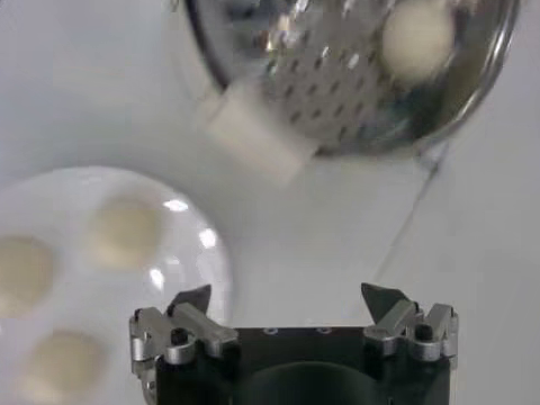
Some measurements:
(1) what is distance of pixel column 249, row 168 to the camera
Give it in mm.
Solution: It's roughly 488 millimeters from the lens.
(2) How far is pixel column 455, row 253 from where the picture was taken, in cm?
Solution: Roughly 63.1 centimeters from the viewpoint.
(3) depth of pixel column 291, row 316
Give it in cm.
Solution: About 54.1 centimeters.
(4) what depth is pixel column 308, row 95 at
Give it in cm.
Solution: About 35.9 centimeters.
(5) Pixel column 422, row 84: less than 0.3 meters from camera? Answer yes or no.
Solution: no
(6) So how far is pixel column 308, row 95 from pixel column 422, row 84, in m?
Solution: Somewhere around 0.122 meters.
